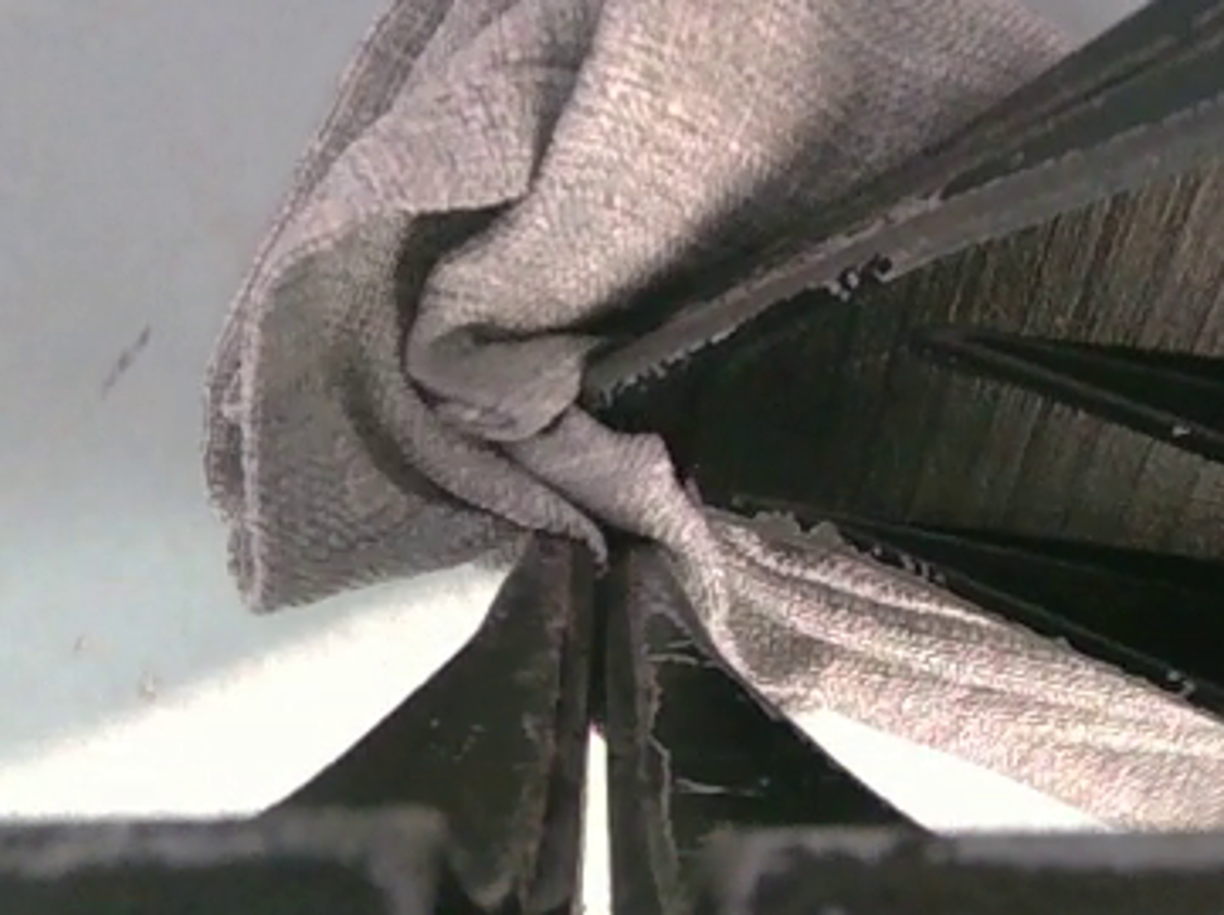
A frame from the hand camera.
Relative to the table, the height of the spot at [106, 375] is 0.000 metres.
